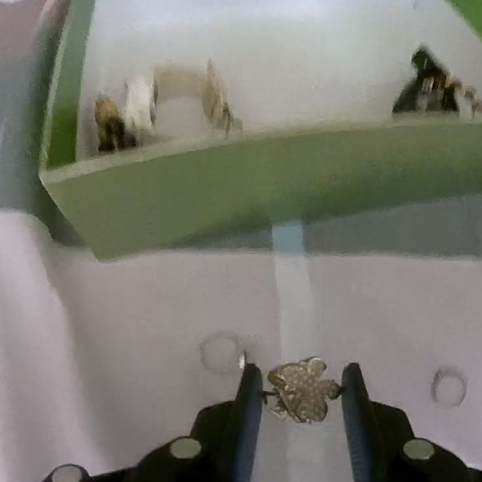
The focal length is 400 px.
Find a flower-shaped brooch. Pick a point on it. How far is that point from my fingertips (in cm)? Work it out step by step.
Where the fingertips would meet: pixel (299, 378), depth ≈ 13.1 cm
Flower-shaped brooch: pixel (302, 391), depth ≈ 11.9 cm
Forward = object depth - fingertip depth = 11.9 - 13.1 = -1.2 cm
Right of the fingertips ≈ 0.1 cm
Down from the fingertips ≈ 0.1 cm
Total distance = √(forward² + right² + down²) = √((-1.2)² + 0.1² + 0.1²) = 1.2 cm
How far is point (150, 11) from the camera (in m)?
0.230
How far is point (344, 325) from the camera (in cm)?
18.0
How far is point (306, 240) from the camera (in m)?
0.192
